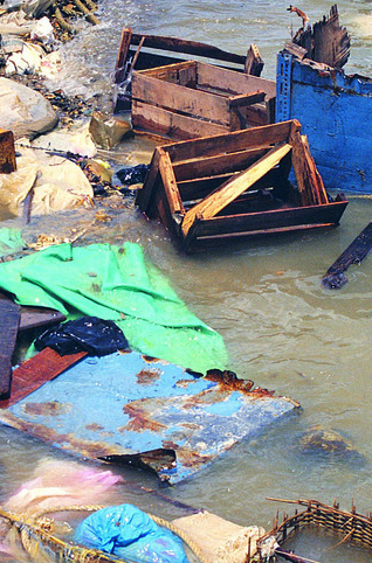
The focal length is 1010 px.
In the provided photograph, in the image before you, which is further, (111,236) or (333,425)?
(111,236)

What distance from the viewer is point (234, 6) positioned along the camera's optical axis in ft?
39.7

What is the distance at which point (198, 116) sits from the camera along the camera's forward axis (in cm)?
872

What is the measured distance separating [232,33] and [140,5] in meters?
1.43

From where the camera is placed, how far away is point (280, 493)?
531 cm

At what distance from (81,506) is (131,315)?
1762 millimetres

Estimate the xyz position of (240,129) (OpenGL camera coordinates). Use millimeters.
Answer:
(451, 1272, -8444)

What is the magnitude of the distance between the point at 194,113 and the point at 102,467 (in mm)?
4191

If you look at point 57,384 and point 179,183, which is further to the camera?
point 179,183

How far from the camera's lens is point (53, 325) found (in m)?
6.39

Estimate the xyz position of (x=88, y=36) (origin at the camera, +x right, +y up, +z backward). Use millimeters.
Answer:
(-1070, 2675, -11017)

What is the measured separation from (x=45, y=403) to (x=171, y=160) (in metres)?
2.82

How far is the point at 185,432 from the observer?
18.3ft

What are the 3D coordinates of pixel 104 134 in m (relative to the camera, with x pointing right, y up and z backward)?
(-0.71, 1.28, -8.82)

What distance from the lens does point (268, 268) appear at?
751 cm

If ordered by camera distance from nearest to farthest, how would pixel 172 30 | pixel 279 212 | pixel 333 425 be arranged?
pixel 333 425 < pixel 279 212 < pixel 172 30

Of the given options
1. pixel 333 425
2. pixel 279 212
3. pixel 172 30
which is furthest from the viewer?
pixel 172 30

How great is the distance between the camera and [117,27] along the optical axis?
11.3m

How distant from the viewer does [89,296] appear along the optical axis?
21.8ft

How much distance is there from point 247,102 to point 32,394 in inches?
146

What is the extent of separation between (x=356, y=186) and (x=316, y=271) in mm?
1136

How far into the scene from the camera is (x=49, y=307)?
6.48 meters

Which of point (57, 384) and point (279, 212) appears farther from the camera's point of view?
point (279, 212)
